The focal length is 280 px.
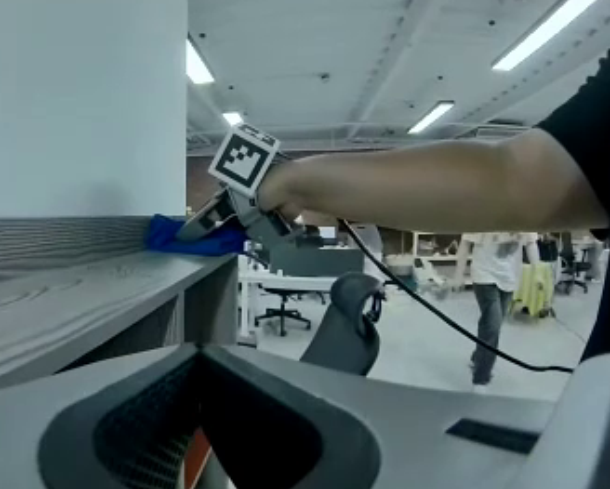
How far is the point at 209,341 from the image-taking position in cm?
48.3

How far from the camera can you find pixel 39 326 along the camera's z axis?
0.308 feet

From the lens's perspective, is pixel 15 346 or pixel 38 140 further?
pixel 38 140

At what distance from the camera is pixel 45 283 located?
0.153 metres

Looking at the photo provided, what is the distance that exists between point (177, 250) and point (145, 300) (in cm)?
23.8

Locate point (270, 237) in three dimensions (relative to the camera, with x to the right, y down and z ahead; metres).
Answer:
(-0.046, -0.010, 0.388)

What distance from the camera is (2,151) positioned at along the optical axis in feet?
0.434

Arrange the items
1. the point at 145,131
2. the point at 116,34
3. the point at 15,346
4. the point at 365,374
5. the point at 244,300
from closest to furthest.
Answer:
the point at 15,346 → the point at 116,34 → the point at 145,131 → the point at 365,374 → the point at 244,300

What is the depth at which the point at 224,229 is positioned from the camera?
0.392 meters

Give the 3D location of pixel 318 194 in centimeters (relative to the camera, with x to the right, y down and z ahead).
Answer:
(1.8, -5.9, 34.2)

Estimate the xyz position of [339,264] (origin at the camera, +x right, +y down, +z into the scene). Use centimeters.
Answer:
(31.4, 18.6, 269.5)

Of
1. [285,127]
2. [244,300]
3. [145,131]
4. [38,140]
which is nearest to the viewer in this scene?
[38,140]

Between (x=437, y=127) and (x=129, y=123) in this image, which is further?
(x=437, y=127)

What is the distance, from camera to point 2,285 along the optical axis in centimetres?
12.8

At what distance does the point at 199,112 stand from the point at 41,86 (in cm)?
390.2

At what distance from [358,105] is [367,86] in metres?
0.609

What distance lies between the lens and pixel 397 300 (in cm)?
477.3

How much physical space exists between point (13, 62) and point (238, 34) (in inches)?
101.30

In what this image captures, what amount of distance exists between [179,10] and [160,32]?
15.4cm

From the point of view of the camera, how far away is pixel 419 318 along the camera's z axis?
4.059 meters

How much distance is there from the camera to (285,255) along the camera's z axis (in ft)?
8.608

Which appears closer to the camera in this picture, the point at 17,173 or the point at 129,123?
the point at 17,173

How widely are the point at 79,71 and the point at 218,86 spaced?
3329 millimetres
